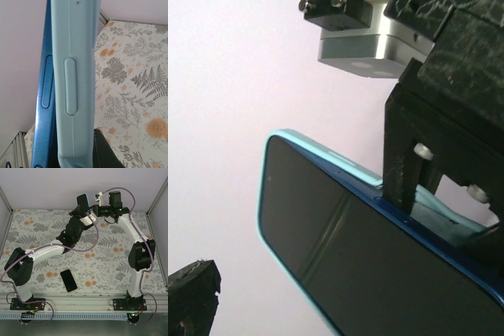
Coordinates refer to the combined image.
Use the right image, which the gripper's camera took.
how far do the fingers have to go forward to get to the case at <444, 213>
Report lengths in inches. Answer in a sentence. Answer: The along-axis distance from the fingertips to the case at <444, 213> works out to 1.0 inches.
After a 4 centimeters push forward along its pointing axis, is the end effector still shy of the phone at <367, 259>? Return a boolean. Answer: False
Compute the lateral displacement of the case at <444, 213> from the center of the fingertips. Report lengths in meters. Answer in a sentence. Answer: The off-center distance of the case at <444, 213> from the gripper centerline is 0.033 meters to the right.
